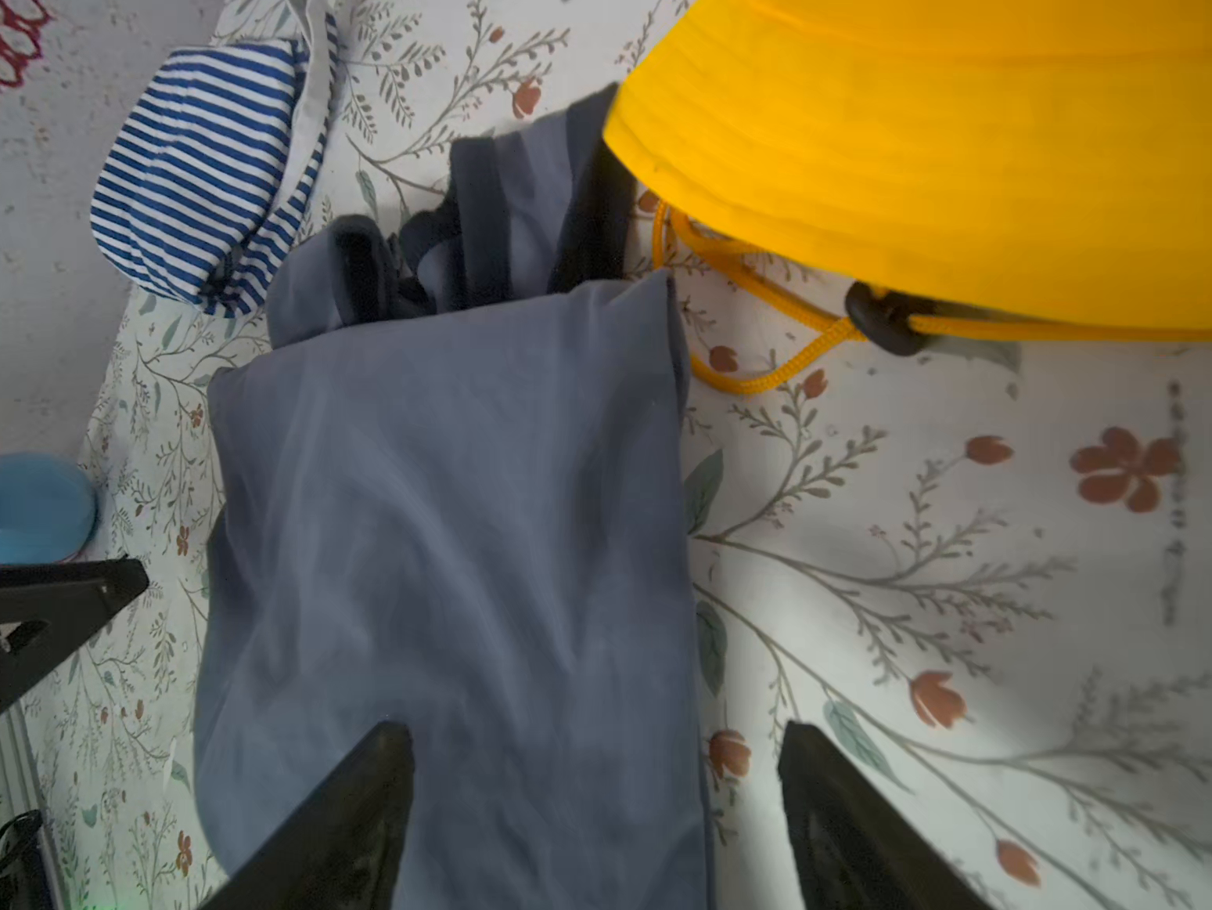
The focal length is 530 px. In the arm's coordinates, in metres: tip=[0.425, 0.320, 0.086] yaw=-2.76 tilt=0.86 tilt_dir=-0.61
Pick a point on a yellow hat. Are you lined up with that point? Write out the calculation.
Yellow hat: pixel (1059, 159)
Where the gripper would land if lowered straight down: (688, 704)
Gap right in the image ≈ 0.091 m
Gap up in the image ≈ 0.113 m
Image right, in the arm's axes = (cos(yaw), sin(yaw)) = (cos(-2.76), sin(-2.76)) = (-0.928, -0.372)
Image up, in the arm's axes = (-sin(yaw), cos(yaw)) = (0.372, -0.928)
Move = gap right * image right + gap up * image up = 0.091 * (-0.928, -0.372) + 0.113 * (0.372, -0.928) = (-0.042, -0.139) m
New position = tip + move = (0.425, 0.320) + (-0.042, -0.139) = (0.383, 0.181) m
Distance to move = sqrt((-0.042)^2 + (-0.139)^2) = 0.145 m
Lined up (within 0.02 m)? 0.145 >= 0.02, so no
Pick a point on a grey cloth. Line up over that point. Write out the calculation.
Grey cloth: pixel (448, 547)
Where the gripper would land if lowered straight down: (688, 704)
Gap right in the image ≈ -0.071 m
Gap up in the image ≈ 0.038 m
Image right, in the arm's axes = (cos(yaw), sin(yaw)) = (cos(-2.76), sin(-2.76)) = (-0.928, -0.372)
Image up, in the arm's axes = (-sin(yaw), cos(yaw)) = (0.372, -0.928)
Move = gap right * image right + gap up * image up = -0.071 * (-0.928, -0.372) + 0.038 * (0.372, -0.928) = (0.080, -0.009) m
New position = tip + move = (0.425, 0.320) + (0.080, -0.009) = (0.505, 0.311) m
Distance to move = sqrt(0.080^2 + (-0.009)^2) = 0.081 m
Lined up before the move (within 0.02 m)? 0.081 >= 0.02, so no
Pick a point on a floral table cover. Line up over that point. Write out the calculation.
Floral table cover: pixel (1022, 567)
Where the gripper would land if lowered straight down: (688, 704)
Gap right in the image ≈ 0.074 m
Gap up in the image ≈ 0.031 m
Image right, in the arm's axes = (cos(yaw), sin(yaw)) = (cos(-2.76), sin(-2.76)) = (-0.928, -0.372)
Image up, in the arm's axes = (-sin(yaw), cos(yaw)) = (0.372, -0.928)
Move = gap right * image right + gap up * image up = 0.074 * (-0.928, -0.372) + 0.031 * (0.372, -0.928) = (-0.057, -0.056) m
New position = tip + move = (0.425, 0.320) + (-0.057, -0.056) = (0.368, 0.264) m
Distance to move = sqrt((-0.057)^2 + (-0.056)^2) = 0.080 m
Lined up before the move (within 0.02 m)? 0.080 >= 0.02, so no
